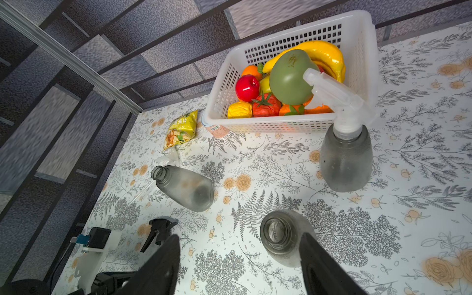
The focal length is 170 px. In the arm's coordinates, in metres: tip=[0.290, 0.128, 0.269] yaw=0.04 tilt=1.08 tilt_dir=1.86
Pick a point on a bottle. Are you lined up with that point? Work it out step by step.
Bottle: at (187, 186)
Spot straight below the gripper: (282, 252)
Offset right in the image: about -0.193 m
Offset up in the image: about 0.114 m
Image right, in the arm's axes = (cos(yaw), sin(yaw)) = (cos(0.04), sin(0.04)) = (0.999, 0.040)
Image up, in the arm's axes = (-sin(yaw), cos(yaw)) = (-0.040, 0.999)
Move = offset right * image right + offset up * image up = -0.193 * (0.999, 0.040) + 0.114 * (-0.040, 0.999) = (-0.197, 0.106) m
Target = tip + move = (0.290, 0.128) + (-0.197, 0.106) = (0.093, 0.234) m
Length of the move = sqrt((-0.197)^2 + 0.106^2) = 0.224 m
Lined up (within 0.02 m)? 0.224 >= 0.02, so no
